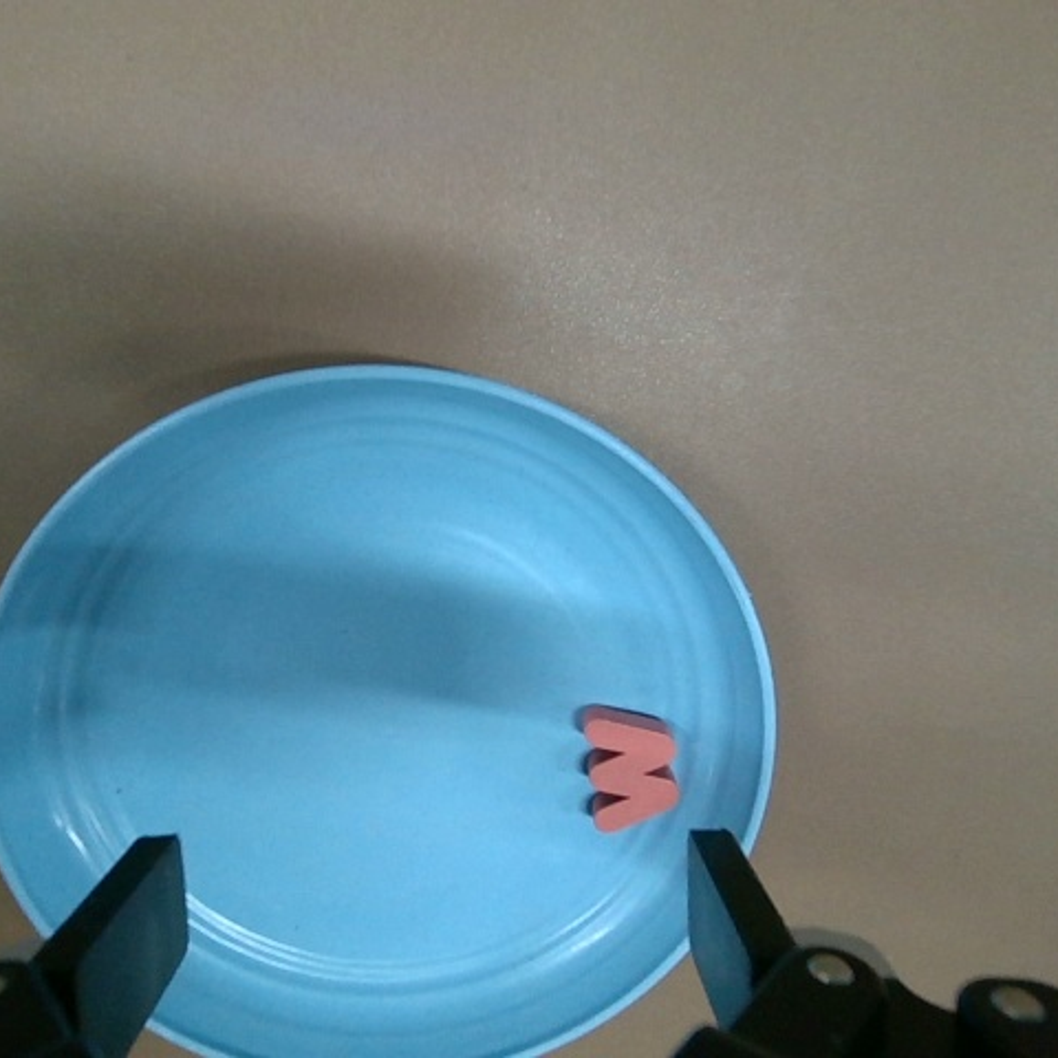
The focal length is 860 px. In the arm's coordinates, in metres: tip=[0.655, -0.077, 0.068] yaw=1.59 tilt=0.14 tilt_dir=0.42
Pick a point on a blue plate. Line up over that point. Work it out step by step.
Blue plate: pixel (309, 633)
Where the gripper would land: (436, 691)
Gap right in the image ≈ -0.033 m
Gap up in the image ≈ 0.018 m
Image right, in the arm's axes = (cos(yaw), sin(yaw)) = (cos(1.59), sin(1.59)) = (-0.019, 1.000)
Image up, in the arm's axes = (-sin(yaw), cos(yaw)) = (-1.000, -0.019)
Move = gap right × image right + gap up × image up = -0.033 × (-0.019, 1.000) + 0.018 × (-1.000, -0.019) = (-0.017, -0.033) m
Goal = tip + move = (0.655, -0.077) + (-0.017, -0.033) = (0.638, -0.110) m
Distance to move = √((-0.017)² + (-0.033)²) = 0.037 m
Lined up already (within 0.02 m)? 0.037 ≥ 0.02, so no
